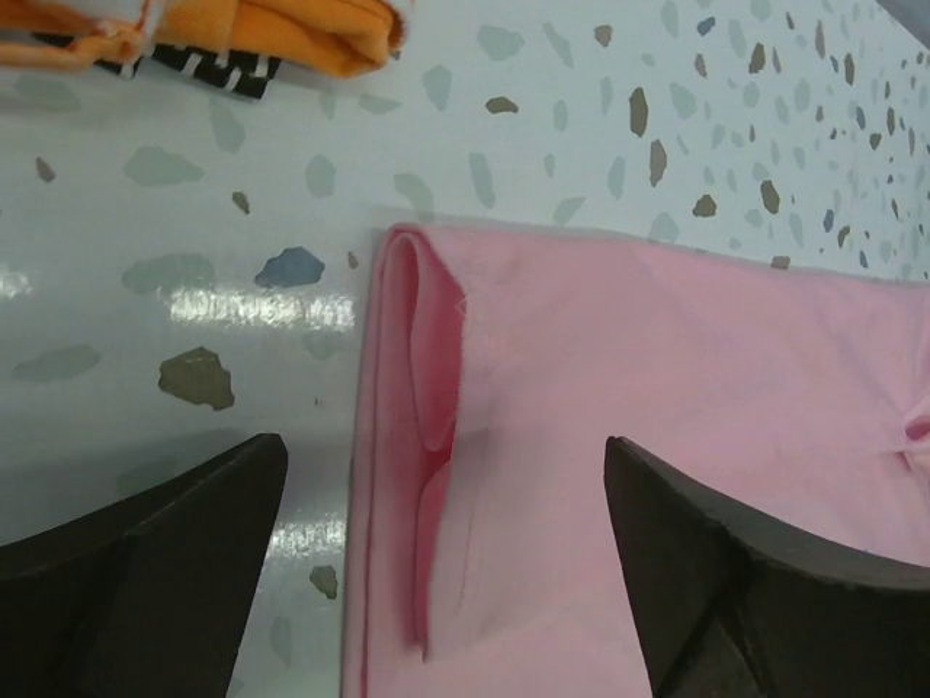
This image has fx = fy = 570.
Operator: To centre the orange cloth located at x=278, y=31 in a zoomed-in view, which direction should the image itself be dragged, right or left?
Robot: right
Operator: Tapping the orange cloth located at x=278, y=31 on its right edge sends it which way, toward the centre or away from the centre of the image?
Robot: away from the centre
